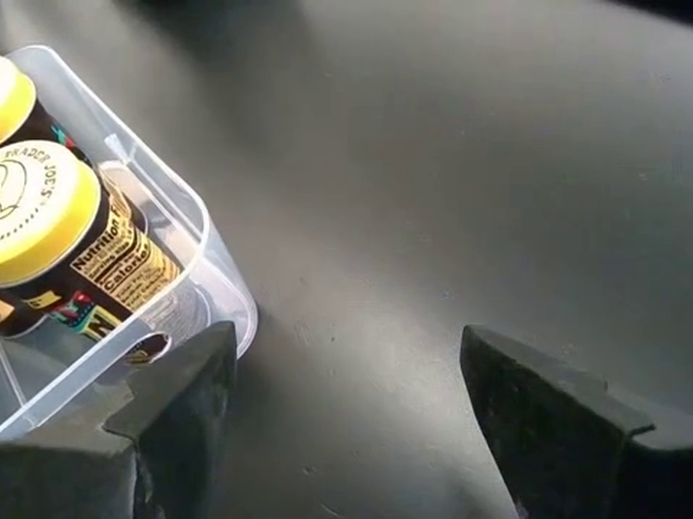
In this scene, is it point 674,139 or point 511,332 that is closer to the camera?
point 511,332

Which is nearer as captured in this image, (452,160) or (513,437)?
(513,437)

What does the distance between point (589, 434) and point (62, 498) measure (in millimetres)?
67

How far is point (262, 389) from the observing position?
0.700 ft

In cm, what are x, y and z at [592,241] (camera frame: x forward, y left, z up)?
(22.5, -11.3, 0.8)

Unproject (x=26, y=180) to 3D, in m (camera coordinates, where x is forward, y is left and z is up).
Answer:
(0.137, 0.100, 0.025)

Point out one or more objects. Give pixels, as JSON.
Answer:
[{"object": "clear bin", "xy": [208, 281]}]

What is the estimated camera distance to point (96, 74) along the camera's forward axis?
36.2 centimetres

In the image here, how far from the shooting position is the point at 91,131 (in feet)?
0.890

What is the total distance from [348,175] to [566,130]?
0.118 meters

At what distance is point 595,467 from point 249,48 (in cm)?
35.0

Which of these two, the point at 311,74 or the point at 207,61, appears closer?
the point at 311,74

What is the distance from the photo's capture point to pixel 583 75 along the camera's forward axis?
0.906 feet

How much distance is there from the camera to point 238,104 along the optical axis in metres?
0.314

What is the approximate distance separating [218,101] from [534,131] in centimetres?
20.3

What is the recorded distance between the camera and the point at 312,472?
0.633ft

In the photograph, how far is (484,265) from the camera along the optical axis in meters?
0.227

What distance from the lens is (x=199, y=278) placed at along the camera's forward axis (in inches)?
6.17
